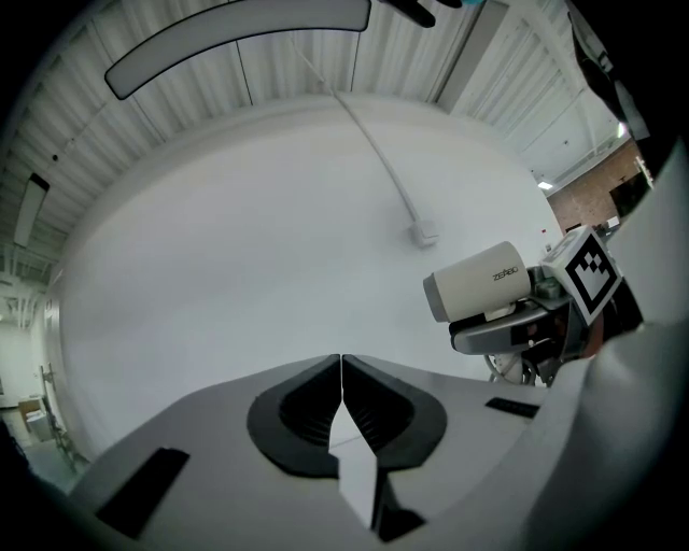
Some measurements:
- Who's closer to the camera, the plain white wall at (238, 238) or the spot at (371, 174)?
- The plain white wall at (238, 238)
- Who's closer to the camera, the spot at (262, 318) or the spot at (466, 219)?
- The spot at (262, 318)
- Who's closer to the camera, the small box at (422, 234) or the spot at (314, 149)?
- The small box at (422, 234)
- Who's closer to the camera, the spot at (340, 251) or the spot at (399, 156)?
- The spot at (340, 251)
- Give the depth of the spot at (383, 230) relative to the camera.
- 49.9 centimetres
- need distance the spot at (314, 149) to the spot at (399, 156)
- 36.2 centimetres
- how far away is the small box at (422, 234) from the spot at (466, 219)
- 28.8 centimetres
